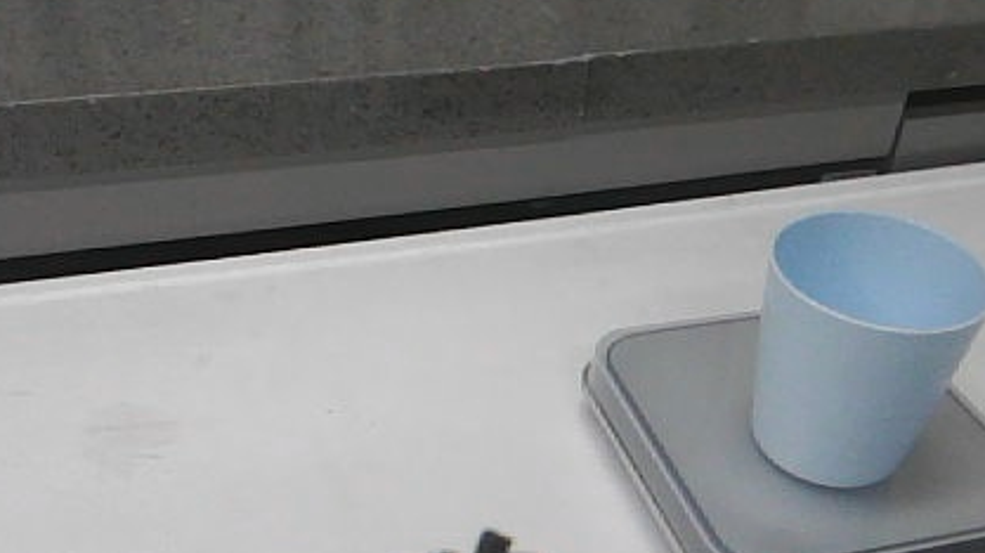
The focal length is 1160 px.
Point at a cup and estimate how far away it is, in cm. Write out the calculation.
Position in the image: (877, 301)
Opposite edges: (846, 486), (891, 218)
Span in the image = √((891 - 846)² + (486 - 218)²) = 272 px
True span ≈ 10.0 cm
Depth = focal length · true span / span in the image = 1160 · 10.0 / 272 = 42.6 cm
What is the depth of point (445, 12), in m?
0.638
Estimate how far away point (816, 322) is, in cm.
38.6
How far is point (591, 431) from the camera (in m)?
0.510
